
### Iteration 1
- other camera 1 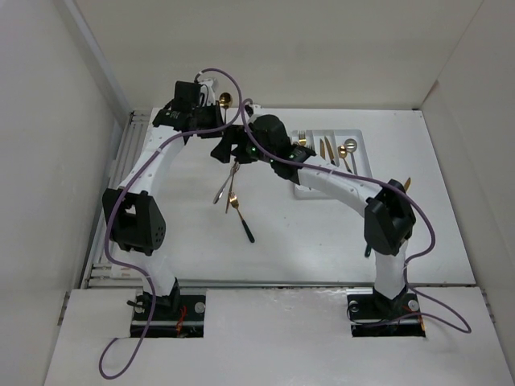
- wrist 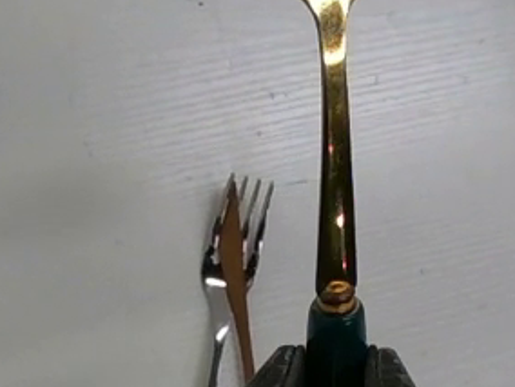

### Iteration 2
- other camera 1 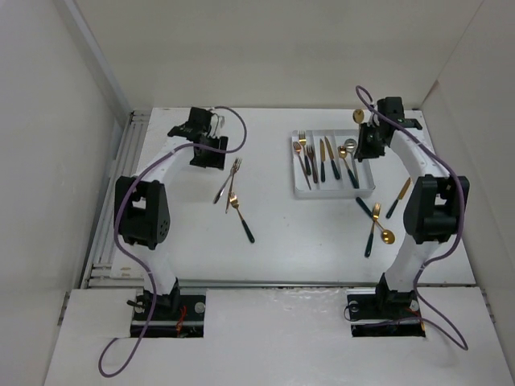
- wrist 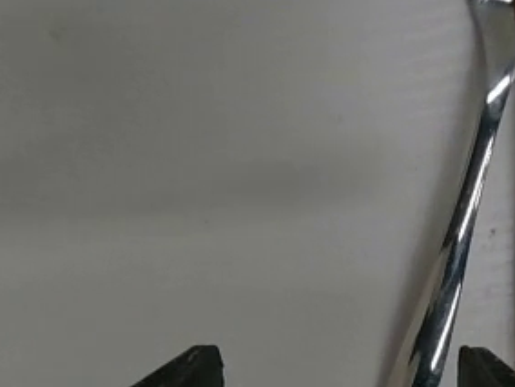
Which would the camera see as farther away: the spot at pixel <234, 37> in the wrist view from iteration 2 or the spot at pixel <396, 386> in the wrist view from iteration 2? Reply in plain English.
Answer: The spot at pixel <396, 386> in the wrist view from iteration 2 sits farther back.
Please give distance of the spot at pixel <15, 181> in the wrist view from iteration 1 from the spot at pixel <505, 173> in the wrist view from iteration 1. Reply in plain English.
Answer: Approximately 9.6 in.
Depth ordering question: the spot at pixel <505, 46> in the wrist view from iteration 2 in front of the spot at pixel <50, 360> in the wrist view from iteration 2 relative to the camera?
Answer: Yes.
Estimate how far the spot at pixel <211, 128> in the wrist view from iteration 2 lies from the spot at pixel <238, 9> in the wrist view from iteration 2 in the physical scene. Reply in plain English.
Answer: I get 1.1 in.
